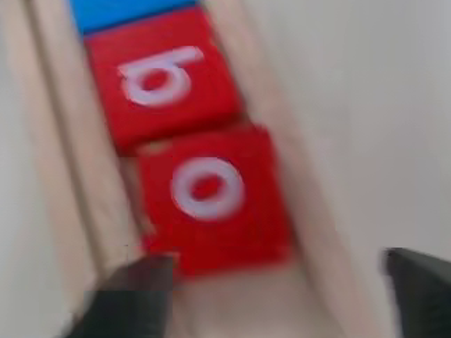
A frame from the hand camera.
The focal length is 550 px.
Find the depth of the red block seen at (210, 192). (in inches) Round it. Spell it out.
Five inches.
